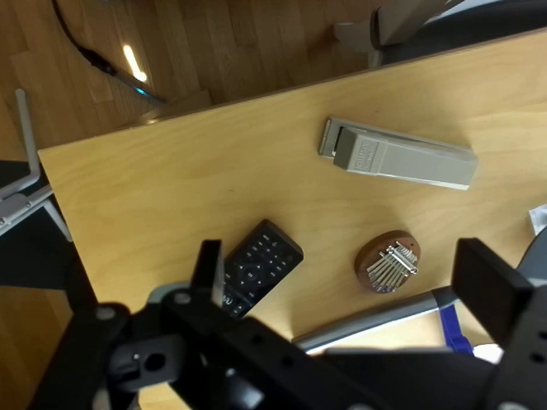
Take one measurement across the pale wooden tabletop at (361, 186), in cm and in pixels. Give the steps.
Real size ~ 23.9 cm
Opposite edges: (336, 80), (389, 301)
Apparent size = sqrt((389 - 336)**2 + (301 - 80)**2) = 227 px
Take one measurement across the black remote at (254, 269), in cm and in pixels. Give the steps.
Real size ~ 5.6 cm
Opposite edges: (234, 249), (273, 288)
Apparent size = sqrt((273 - 234)**2 + (288 - 249)**2) = 55 px
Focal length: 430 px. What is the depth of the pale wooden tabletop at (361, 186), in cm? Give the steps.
Depth = focal length * real size / apparent size = 430 * 23.9 / 227 = 45.3 cm
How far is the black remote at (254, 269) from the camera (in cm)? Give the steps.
Depth = focal length * real size / apparent size = 430 * 5.6 / 55 = 43.8 cm
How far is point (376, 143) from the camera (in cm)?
35.1
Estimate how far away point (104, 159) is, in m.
0.42
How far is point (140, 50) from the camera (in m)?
1.09
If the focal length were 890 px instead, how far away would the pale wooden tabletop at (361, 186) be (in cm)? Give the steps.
Depth = focal length * real size / apparent size = 890 * 23.9 / 227 = 93.7 cm
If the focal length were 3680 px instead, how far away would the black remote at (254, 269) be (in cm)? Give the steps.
Depth = focal length * real size / apparent size = 3680 * 5.6 / 55 = 374.7 cm
